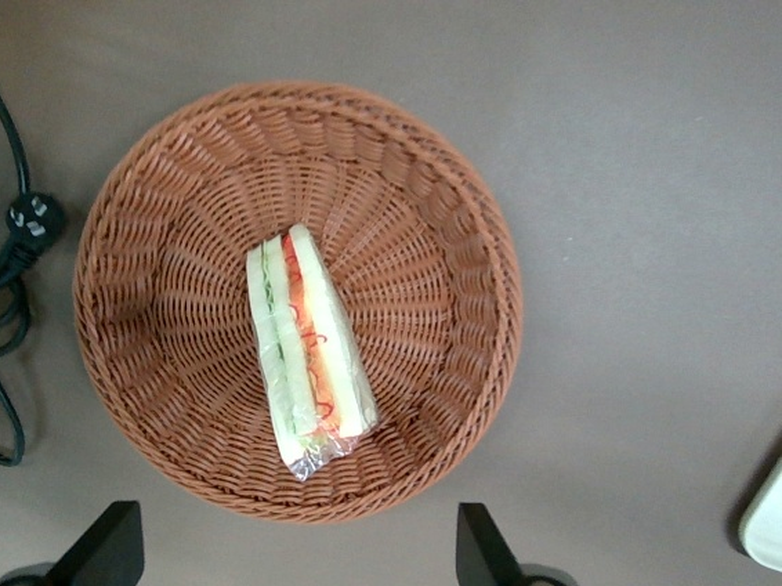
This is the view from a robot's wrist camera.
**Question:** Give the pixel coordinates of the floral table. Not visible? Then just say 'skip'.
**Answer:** skip

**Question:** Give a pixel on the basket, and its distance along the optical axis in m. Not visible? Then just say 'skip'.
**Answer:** (451, 249), 0.361 m

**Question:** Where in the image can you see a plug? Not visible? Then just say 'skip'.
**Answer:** (35, 221)

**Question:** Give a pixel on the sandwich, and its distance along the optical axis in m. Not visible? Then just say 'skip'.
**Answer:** (306, 348), 0.310 m

